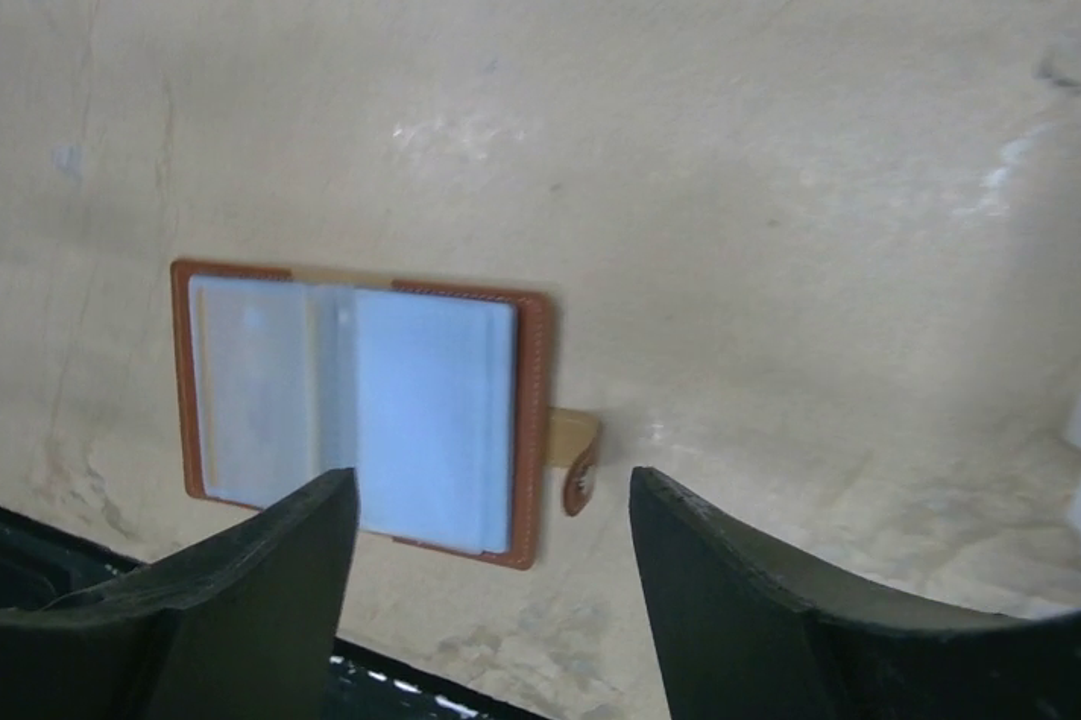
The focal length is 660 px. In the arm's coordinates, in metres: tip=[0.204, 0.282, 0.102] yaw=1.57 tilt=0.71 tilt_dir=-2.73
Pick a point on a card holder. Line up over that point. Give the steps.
Card holder: pixel (372, 372)
Where the gripper would land: (577, 406)
Error right in the picture ≈ -0.074 m
Error up in the picture ≈ 0.010 m
Picture right, in the arm's axes = (cos(yaw), sin(yaw)) = (cos(1.57), sin(1.57)) = (0.001, 1.000)
Picture up, in the arm's axes = (-sin(yaw), cos(yaw)) = (-1.000, 0.001)
Move = error right × picture right + error up × picture up = -0.074 × (0.001, 1.000) + 0.010 × (-1.000, 0.001) = (-0.010, -0.074) m
Goal = tip + move = (0.204, 0.282) + (-0.010, -0.074) = (0.194, 0.208) m
Distance to move = √((-0.010)² + (-0.074)²) = 0.075 m
Lined up before the move (within 0.02 m)? 0.075 ≥ 0.02, so no
